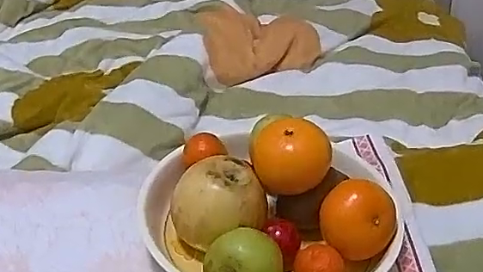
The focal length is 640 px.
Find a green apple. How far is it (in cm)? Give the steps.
Location: (242, 262)
Opposite edges: (204, 257), (284, 269)
Span in the image = sqrt((284 - 204)^2 + (269 - 257)^2) = 81 px
Physical span: about 5.3 cm
Distance = focal length * physical span / span in the image = 640 * 5.3 / 81 = 41.9 cm
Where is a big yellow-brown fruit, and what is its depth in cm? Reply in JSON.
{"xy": [217, 194], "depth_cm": 44.5}
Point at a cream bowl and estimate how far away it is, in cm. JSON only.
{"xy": [168, 252], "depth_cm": 47.2}
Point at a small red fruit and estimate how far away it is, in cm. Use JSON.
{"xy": [280, 238], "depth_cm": 44.9}
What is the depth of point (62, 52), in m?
1.10
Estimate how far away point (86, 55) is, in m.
1.08
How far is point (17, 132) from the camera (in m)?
0.94
